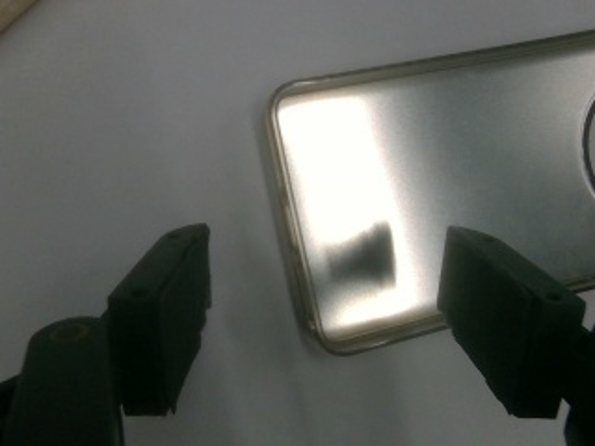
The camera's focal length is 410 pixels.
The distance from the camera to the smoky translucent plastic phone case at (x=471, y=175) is 13.5 cm.
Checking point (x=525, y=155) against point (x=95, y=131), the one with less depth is point (x=95, y=131).
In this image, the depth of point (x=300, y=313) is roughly 12.7 cm.
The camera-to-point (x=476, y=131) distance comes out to 13.4 cm.
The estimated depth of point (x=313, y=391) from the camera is 12.8 cm.
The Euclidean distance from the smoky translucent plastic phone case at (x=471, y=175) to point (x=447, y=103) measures 2.5 cm.
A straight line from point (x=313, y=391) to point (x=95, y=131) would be 10.3 cm long.
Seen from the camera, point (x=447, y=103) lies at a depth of 13.2 cm.
